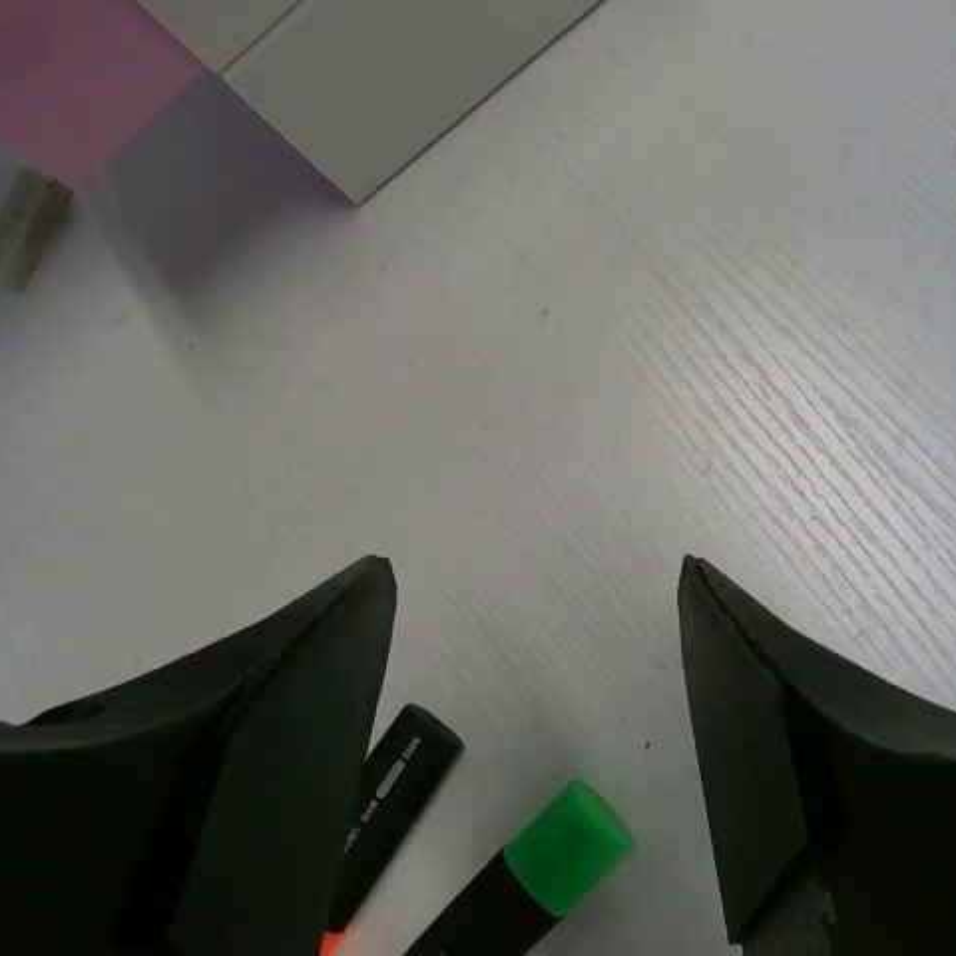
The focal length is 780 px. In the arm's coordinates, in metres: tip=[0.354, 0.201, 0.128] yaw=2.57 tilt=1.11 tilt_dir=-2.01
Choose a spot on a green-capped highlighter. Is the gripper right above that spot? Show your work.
Green-capped highlighter: at (574, 841)
Spot straight below the gripper: (634, 608)
Offset right in the image ≈ -0.018 m
Offset up in the image ≈ -0.071 m
Image right, in the arm's axes = (cos(yaw), sin(yaw)) = (cos(2.57), sin(2.57)) = (-0.841, 0.541)
Image up, in the arm's axes = (-sin(yaw), cos(yaw)) = (-0.541, -0.841)
Move = offset right × image right + offset up × image up = -0.018 × (-0.841, 0.541) + (-0.071) × (-0.541, -0.841) = (0.054, 0.050) m
New position = tip + move = (0.354, 0.201) + (0.054, 0.050) = (0.408, 0.251) m
Distance to move = √(0.054² + 0.050²) = 0.074 m
Lined up (within 0.02 m)? 0.074 ≥ 0.02, so no
